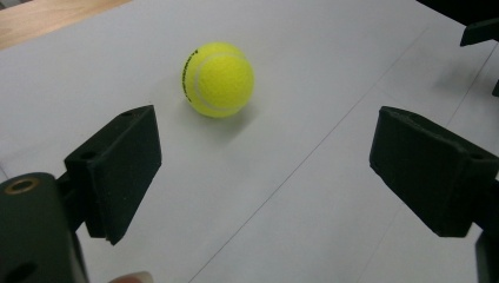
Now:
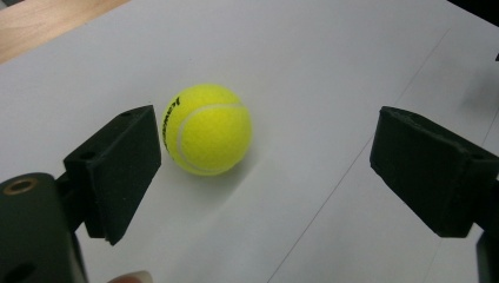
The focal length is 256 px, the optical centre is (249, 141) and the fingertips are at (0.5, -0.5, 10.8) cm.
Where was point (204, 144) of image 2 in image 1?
[216, 81]
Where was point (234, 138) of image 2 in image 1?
[240, 80]
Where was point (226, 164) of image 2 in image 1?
[233, 103]
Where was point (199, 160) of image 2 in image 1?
[211, 96]
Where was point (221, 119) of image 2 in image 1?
[230, 63]
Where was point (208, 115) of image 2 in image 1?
[220, 59]
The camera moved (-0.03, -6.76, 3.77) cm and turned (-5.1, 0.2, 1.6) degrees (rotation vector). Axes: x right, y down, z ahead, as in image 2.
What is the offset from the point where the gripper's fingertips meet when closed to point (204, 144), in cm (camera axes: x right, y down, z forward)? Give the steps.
In image 1: (216, 81)
Lens distortion: small
Without the rotation = (216, 81) rotated by (5.1, -0.2, -1.6) degrees = (212, 57)
Disparity in y = 57 - 144 = -87 px
Pixels from centre = 57 - 141 = -84 px
Depth = (focal length * move down - pixels from centre * move ahead) / disparity = (256 * (-6.76) - (-84) * 3.77) / (-87) = (-1730.56 - (-316.68)) / (-87) = -1413.88 / (-87) = 16.3 cm
Right of the camera = (x - centre x) * depth / focal length = (204 - 249) * 16.3 / 256 = -2.9 cm
Down from the camera = (y - centre y) * depth / focal length = (144 - 141) * 16.3 / 256 = 0.2 cm
From the fingertips = (right, down, depth) - fingertips = (-2.9, 0.2, 16.3) - (0.5, -0.5, 10.8) = (-3.4, 0.7, 5.5) cm
Between the fingers? no
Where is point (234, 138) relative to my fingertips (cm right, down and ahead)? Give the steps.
In image 1: (240, 80)
Lens distortion: small
Without the rotation = (240, 80) rotated by (5.1, -0.2, -1.6) degrees = (237, 56)
Disparity in y = 56 - 138 = -82 px
Pixels from centre = 56 - 141 = -85 px
Depth = (focal length * move down - pixels from centre * move ahead) / disparity = (256 * (-6.76) - (-85) * 3.77) / (-82) = (-1730.56 - (-320.45)) / (-82) = -1410.11 / (-82) = 17.2 cm
Right of the camera = (x - centre x) * depth / focal length = (234 - 249) * 17.2 / 256 = -1.0 cm
Down from the camera = (y - centre y) * depth / focal length = (138 - 141) * 17.2 / 256 = -0.2 cm
From the fingertips = (right, down, depth) - fingertips = (-1.0, -0.2, 17.2) - (0.5, -0.5, 10.8) = (-1.5, 0.3, 6.4) cm
Between the fingers? no
